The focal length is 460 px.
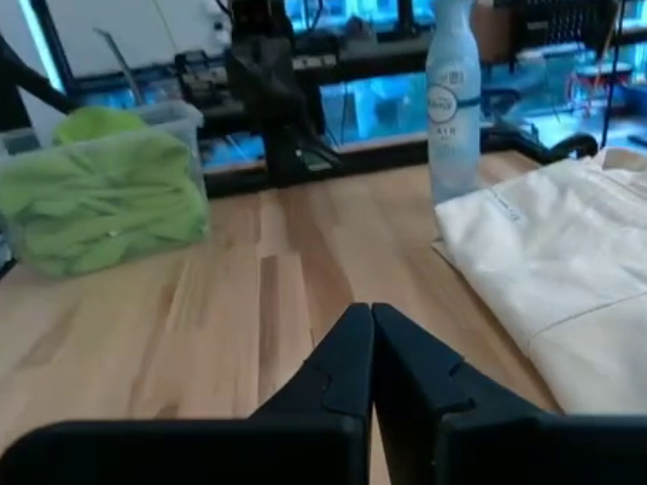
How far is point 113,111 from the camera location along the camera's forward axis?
52.3 centimetres

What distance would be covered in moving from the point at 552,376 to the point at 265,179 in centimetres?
53.9

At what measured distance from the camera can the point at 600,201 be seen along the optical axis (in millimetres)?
406

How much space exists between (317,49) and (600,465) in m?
0.563

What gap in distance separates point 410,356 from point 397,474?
2.2cm

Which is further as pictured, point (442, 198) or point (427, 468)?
point (442, 198)

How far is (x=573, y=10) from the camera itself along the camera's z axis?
7.257 ft

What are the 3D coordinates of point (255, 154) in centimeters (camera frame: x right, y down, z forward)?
(-11.9, -15.4, 81.0)

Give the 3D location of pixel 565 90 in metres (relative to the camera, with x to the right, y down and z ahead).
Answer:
(1.882, -1.184, 3.538)

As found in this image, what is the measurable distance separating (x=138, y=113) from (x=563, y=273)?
48.4 centimetres

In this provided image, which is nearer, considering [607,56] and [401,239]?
[401,239]

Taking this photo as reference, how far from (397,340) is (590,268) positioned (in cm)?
32.0

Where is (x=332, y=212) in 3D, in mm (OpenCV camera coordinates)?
(12, -39, 611)

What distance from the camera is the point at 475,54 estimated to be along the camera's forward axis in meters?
0.491

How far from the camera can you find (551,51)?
2316 mm

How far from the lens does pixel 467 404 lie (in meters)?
0.061

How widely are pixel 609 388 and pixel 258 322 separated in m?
0.272

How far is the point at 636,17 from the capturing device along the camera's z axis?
8.338 ft

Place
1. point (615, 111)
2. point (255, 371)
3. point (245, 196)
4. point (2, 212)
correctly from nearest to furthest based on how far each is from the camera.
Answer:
point (255, 371) < point (2, 212) < point (245, 196) < point (615, 111)

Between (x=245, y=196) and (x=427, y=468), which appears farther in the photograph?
(x=245, y=196)

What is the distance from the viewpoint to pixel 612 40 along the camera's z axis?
2.290 m

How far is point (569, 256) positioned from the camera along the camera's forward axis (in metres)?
0.361

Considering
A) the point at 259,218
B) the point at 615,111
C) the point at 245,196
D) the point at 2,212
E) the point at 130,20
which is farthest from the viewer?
the point at 615,111
